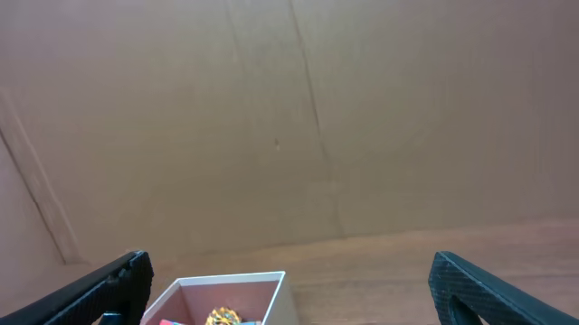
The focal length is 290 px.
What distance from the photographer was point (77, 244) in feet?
2.963

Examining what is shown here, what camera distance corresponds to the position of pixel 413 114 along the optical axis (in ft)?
1.842

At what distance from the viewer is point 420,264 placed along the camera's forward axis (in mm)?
512

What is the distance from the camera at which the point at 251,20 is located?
586 millimetres

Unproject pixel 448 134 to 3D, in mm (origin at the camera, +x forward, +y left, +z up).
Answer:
(556, -307, 50)

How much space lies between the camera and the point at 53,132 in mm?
797

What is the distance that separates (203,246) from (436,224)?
22.28 inches

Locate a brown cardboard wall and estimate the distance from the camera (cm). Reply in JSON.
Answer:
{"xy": [289, 116], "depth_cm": 62.4}

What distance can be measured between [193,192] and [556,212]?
0.765 m

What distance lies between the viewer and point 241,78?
62.6 centimetres

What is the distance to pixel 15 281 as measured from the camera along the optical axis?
847 millimetres

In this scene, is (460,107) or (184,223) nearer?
(460,107)

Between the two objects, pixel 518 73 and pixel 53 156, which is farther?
pixel 53 156

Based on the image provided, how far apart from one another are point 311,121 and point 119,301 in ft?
1.830

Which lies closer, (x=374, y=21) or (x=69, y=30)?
(x=374, y=21)

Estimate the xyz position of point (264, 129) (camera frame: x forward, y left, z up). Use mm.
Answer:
(646, 49, 70)

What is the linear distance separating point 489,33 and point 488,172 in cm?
25.1

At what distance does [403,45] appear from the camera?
1.747 ft
